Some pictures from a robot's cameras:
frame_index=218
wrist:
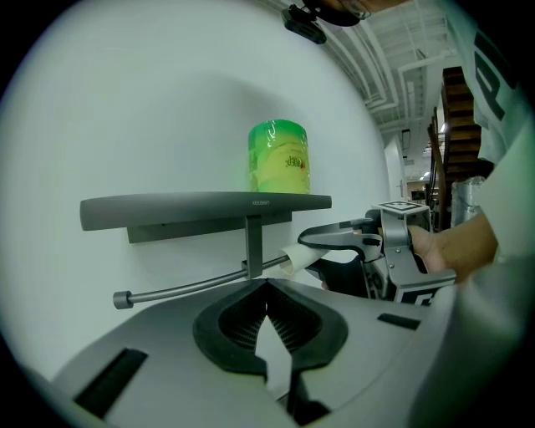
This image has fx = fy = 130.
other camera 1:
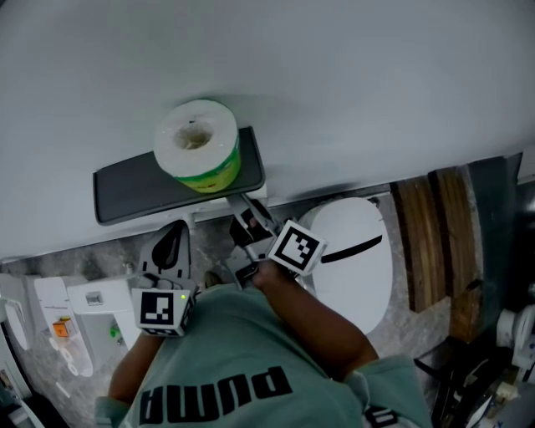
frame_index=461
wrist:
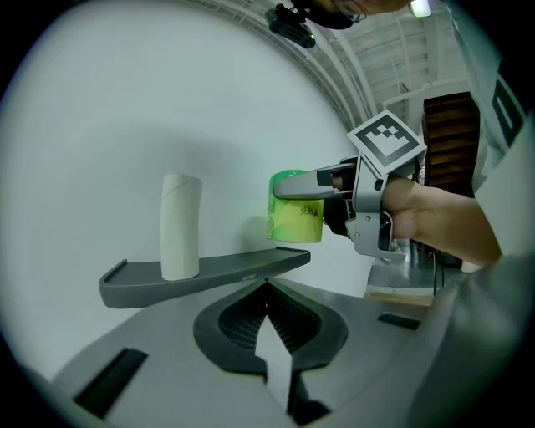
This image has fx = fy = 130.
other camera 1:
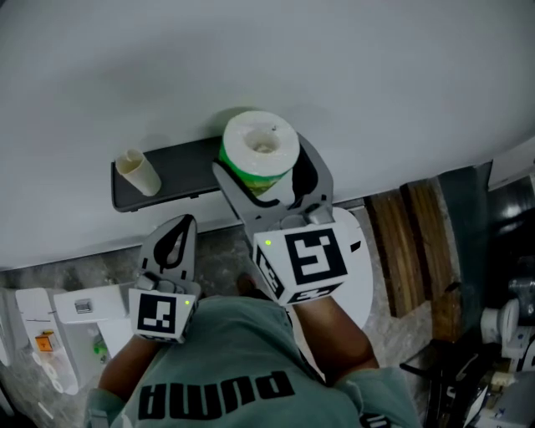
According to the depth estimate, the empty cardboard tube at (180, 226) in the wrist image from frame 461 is 101 mm from the camera.
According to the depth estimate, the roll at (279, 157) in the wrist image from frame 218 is 145 mm from the camera.
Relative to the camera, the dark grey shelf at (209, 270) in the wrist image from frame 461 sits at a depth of 118 mm.
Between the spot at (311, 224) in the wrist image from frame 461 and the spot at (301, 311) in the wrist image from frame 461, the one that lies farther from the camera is the spot at (311, 224) in the wrist image from frame 461.
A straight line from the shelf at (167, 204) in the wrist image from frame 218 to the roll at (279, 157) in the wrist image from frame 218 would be 127 mm long.
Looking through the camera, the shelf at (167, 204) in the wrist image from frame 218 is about 68 mm away.
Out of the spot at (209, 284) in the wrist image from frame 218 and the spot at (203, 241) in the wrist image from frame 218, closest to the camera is the spot at (209, 284) in the wrist image from frame 218.
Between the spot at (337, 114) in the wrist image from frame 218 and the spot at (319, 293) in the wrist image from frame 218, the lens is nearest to the spot at (319, 293) in the wrist image from frame 218.
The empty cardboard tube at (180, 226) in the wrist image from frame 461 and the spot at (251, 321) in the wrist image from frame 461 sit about 101 mm from each other.
